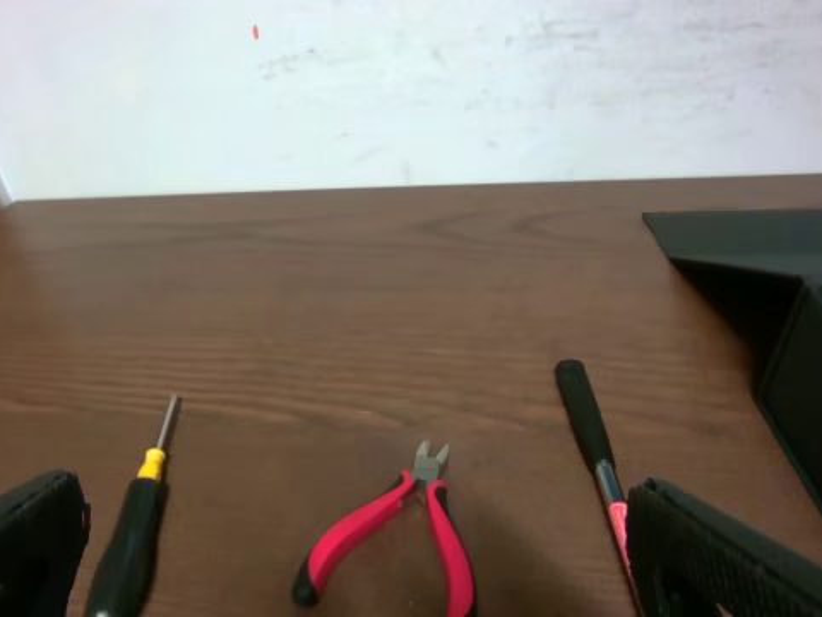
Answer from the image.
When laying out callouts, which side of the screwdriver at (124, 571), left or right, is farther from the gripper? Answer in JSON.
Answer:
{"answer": "left"}
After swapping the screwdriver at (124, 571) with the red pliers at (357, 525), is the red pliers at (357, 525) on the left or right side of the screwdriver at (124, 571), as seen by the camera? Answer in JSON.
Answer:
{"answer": "left"}
